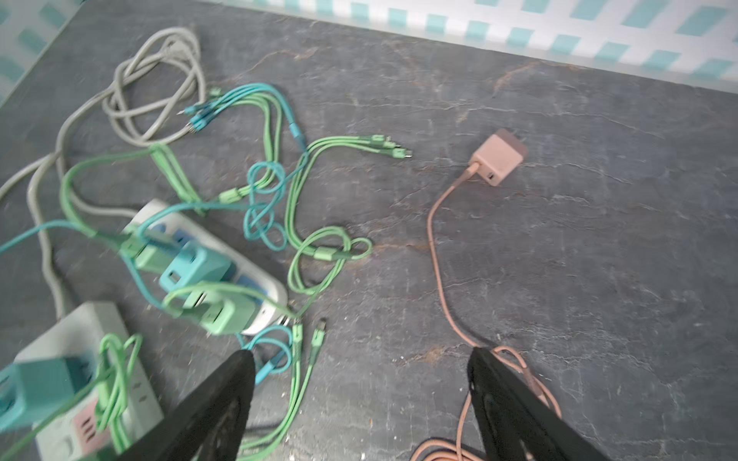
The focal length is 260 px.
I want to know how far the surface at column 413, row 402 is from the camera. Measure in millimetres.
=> Approx. 239mm
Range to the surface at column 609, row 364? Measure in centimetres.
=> Approx. 23.7cm
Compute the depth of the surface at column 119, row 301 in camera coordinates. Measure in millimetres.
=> Approx. 286mm
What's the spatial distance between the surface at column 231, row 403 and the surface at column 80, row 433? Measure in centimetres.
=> Approx. 28.3cm
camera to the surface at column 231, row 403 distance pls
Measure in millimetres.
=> Approx. 75mm
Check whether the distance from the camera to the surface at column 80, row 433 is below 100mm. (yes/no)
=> No
